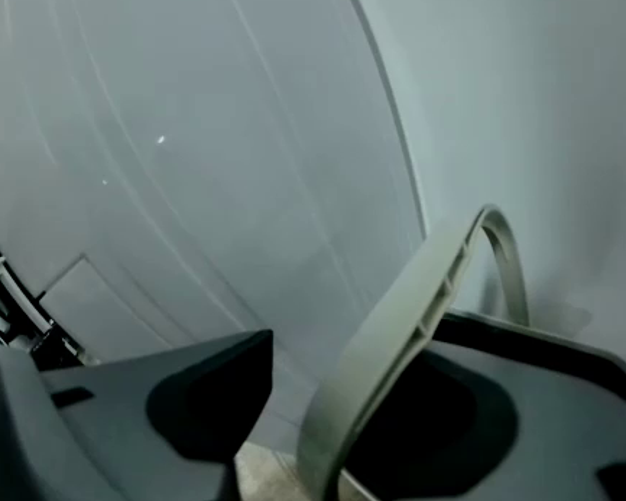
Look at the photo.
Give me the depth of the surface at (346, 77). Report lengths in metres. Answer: Somewhere near 0.125 m.
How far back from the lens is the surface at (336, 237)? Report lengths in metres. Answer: It's 0.160 m away.
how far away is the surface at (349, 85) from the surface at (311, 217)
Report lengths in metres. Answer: Close to 0.100 m.
